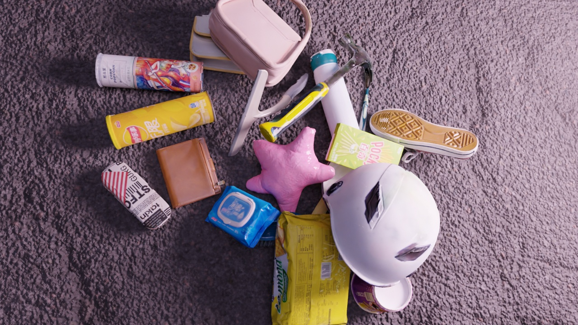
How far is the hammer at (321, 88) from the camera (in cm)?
87.9
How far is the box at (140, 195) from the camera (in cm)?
83.4
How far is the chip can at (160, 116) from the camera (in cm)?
87.1
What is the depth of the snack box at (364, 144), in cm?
89.1
